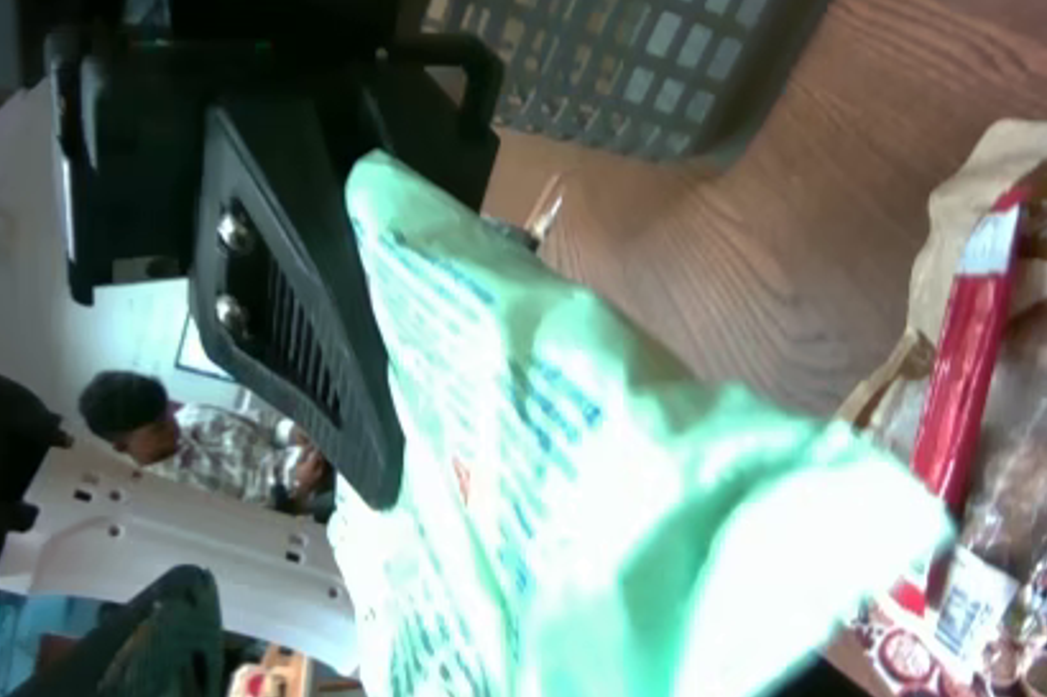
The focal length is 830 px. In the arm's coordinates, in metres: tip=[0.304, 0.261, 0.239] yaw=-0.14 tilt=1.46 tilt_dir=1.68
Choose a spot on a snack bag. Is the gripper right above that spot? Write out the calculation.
Snack bag: pixel (644, 529)
Going straight down, the gripper lands: right of the image
Offset right in the image ≈ 0.037 m, ignoring height (the point only appears left of the landing spot because of the viewpoint)
Offset up in the image ≈ -0.014 m
Image right, in the arm's axes = (cos(yaw), sin(yaw)) = (cos(-0.14), sin(-0.14)) = (0.990, -0.140)
Image up, in the arm's axes = (-sin(yaw), cos(yaw)) = (0.140, 0.990)
Move = offset right × image right + offset up × image up = 0.037 × (0.990, -0.140) + (-0.014) × (0.140, 0.990) = (0.035, -0.019) m
New position = tip + move = (0.304, 0.261) + (0.035, -0.019) = (0.339, 0.242) m
Distance to move = √(0.035² + (-0.019)²) = 0.040 m
Lined up (within 0.02 m)? 0.040 ≥ 0.02, so no
